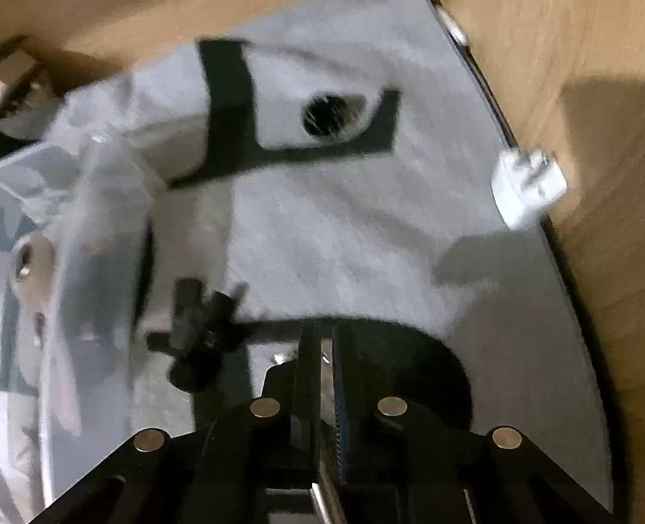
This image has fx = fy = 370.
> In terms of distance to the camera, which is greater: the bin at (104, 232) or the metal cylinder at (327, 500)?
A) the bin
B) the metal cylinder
A) the bin
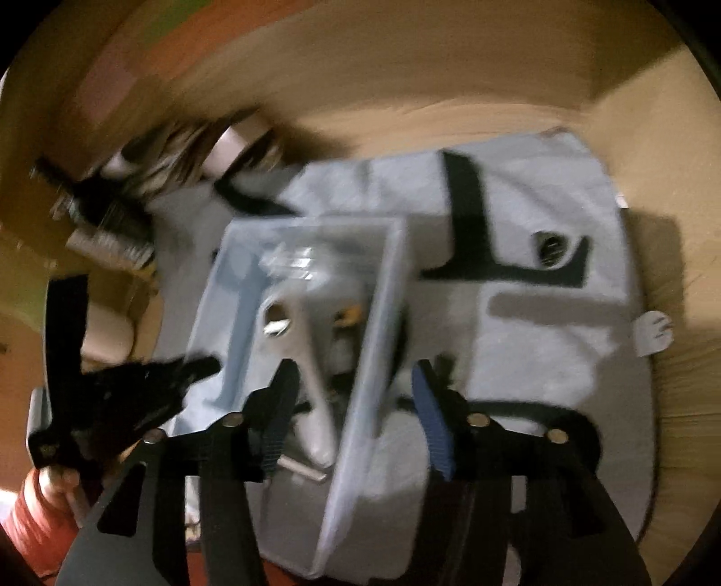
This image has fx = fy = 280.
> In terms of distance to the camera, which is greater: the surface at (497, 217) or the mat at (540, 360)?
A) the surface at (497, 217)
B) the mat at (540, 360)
A) the surface at (497, 217)
